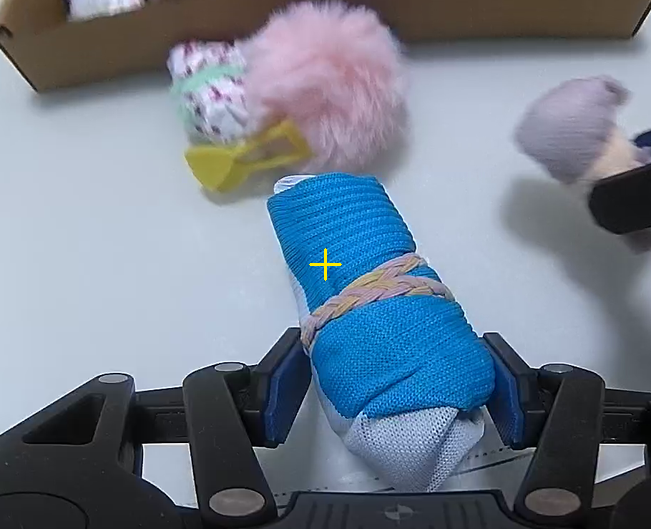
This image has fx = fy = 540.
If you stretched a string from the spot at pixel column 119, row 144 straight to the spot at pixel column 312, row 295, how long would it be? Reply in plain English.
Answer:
About 0.122 m, straight-line.
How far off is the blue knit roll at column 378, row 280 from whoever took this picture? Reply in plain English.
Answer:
0.137 m or so.
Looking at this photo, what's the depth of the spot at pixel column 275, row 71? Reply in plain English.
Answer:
Roughly 0.167 m.
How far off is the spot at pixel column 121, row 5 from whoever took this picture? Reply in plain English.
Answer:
0.195 m, roughly.
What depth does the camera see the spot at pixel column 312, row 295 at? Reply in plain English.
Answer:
Maybe 0.147 m.
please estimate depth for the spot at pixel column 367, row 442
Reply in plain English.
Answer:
The spot at pixel column 367, row 442 sits about 0.119 m away.
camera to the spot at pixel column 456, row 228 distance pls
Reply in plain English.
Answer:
The depth is 0.184 m.
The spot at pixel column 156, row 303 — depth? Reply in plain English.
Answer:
I'd say 0.187 m.
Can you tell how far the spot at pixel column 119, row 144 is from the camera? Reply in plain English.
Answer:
The depth is 0.213 m.
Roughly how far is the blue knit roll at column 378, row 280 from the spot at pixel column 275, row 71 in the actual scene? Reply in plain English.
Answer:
I'd say 0.079 m.
